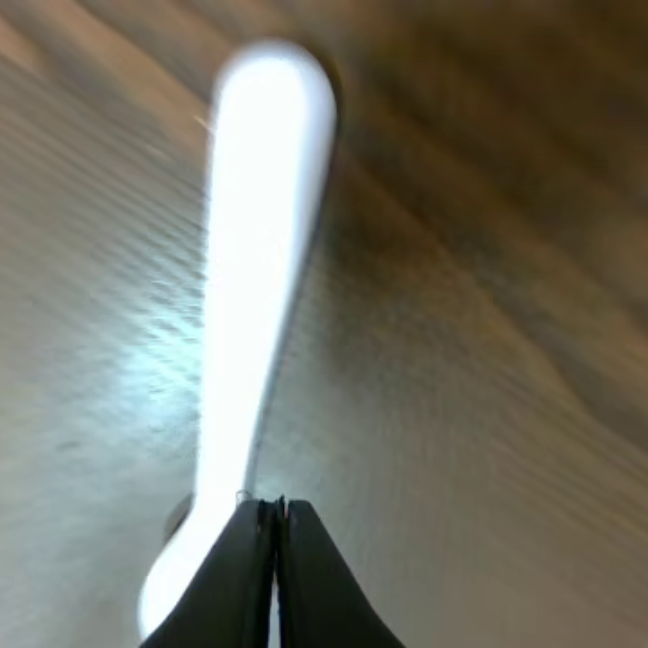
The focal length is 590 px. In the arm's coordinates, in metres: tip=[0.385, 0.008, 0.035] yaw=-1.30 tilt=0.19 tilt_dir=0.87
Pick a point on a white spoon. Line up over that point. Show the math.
White spoon: pixel (272, 123)
Where the gripper would land: (284, 409)
Gap right in the image ≈ -0.003 m
Gap up in the image ≈ 0.065 m
Image right, in the arm's axes = (cos(yaw), sin(yaw)) = (cos(-1.30), sin(-1.30)) = (0.267, -0.964)
Image up, in the arm's axes = (-sin(yaw), cos(yaw)) = (0.964, 0.267)
Move = gap right · image right + gap up · image up = -0.003 · (0.267, -0.964) + 0.065 · (0.964, 0.267) = (0.062, 0.020) m
Goal = tip + move = (0.385, 0.008) + (0.062, 0.020) = (0.447, 0.028) m
Distance to move = √(0.062² + 0.020²) = 0.065 m
Lined up to begin with (within 0.02 m)? 0.065 ≥ 0.02, so no
